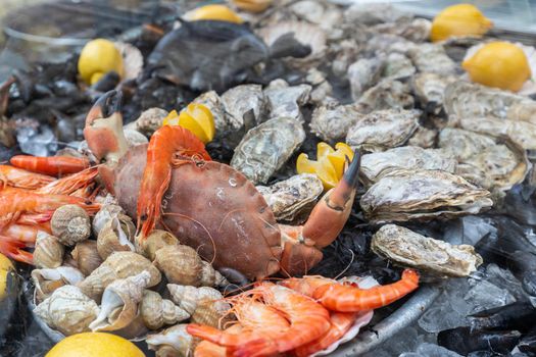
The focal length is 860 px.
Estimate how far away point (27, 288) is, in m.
0.687
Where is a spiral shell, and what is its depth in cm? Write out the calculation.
Position in the image: (117, 272)
Endpoints: (78, 286), (150, 262)
Size in the image = sqrt((150 - 78)^2 + (286 - 262)^2) = 76 px
Actual size: about 5.8 cm
Distance from the camera = focal length * actual size / size in the image = 860 * 5.8 / 76 = 65.6 cm
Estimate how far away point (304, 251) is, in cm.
69.2
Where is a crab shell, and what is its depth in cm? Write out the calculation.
Position in the image: (207, 212)
Endpoints: (103, 167), (281, 253)
Size in the image = sqrt((281 - 103)^2 + (253 - 167)^2) = 198 px
Actual size: about 16.0 cm
Distance from the camera = focal length * actual size / size in the image = 860 * 16.0 / 198 = 69.5 cm
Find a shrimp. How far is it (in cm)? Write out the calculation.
Position in the image: (352, 292)
Endpoints: (283, 285), (418, 286)
Size in the image = sqrt((418 - 283)^2 + (286 - 285)^2) = 135 px
Actual size: about 9.9 cm
Distance from the camera = focal length * actual size / size in the image = 860 * 9.9 / 135 = 63.1 cm
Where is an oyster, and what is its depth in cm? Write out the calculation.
Position in the image: (423, 197)
Endpoints: (360, 200), (489, 194)
Size in the image = sqrt((489 - 360)^2 + (200 - 194)^2) = 129 px
Actual size: about 10.9 cm
Distance from the camera = focal length * actual size / size in the image = 860 * 10.9 / 129 = 72.7 cm
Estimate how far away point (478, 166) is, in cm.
81.2
